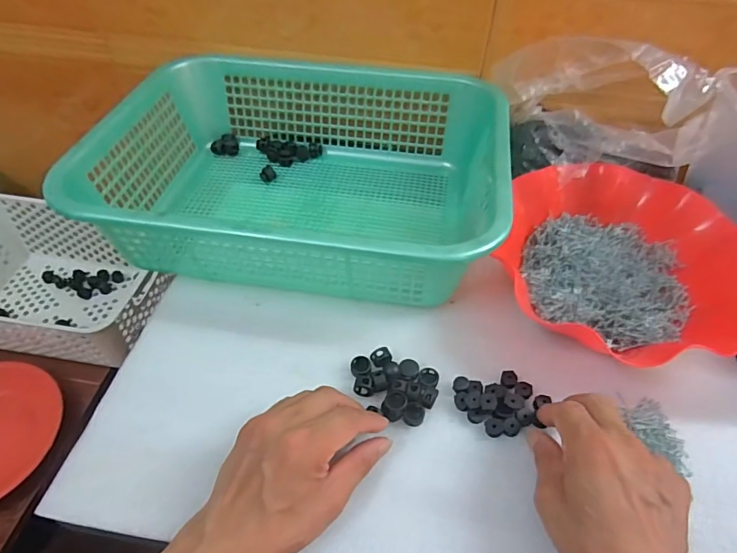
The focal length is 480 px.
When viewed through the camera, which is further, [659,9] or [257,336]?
[659,9]

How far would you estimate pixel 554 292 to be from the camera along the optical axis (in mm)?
426

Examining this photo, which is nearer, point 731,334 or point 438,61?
point 731,334

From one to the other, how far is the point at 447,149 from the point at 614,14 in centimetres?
20.7

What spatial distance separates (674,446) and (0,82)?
1.207 metres

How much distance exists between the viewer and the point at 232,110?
2.001 feet

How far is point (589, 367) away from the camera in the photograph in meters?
0.387

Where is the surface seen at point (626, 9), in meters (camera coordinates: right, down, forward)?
(0.257, -0.263, 0.488)

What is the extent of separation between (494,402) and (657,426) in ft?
0.411

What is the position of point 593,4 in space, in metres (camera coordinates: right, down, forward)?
(0.225, -0.269, 0.489)

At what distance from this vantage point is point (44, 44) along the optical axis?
901 mm

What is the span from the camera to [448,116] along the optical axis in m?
0.564

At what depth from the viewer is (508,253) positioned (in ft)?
1.522

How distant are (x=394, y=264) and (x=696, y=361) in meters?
0.265

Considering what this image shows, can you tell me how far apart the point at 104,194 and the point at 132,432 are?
231mm

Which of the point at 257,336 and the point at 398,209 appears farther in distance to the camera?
the point at 398,209

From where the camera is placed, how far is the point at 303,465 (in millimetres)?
275

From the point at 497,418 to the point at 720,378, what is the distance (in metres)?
0.193

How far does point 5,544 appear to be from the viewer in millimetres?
504

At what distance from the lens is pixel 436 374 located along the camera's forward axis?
0.385m

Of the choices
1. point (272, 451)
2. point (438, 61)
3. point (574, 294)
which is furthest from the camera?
point (438, 61)

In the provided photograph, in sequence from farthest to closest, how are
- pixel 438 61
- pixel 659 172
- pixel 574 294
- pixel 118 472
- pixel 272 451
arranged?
pixel 438 61, pixel 659 172, pixel 574 294, pixel 118 472, pixel 272 451

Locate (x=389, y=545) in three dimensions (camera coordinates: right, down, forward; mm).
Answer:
(15, 182, 308)
